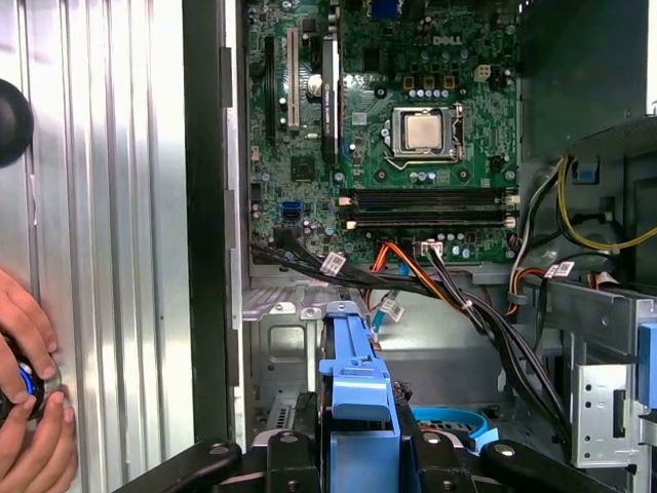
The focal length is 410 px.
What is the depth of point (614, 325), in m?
0.249
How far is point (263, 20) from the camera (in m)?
0.363
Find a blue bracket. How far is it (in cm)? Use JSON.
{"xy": [363, 459], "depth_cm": 11.3}
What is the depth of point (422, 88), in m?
0.366
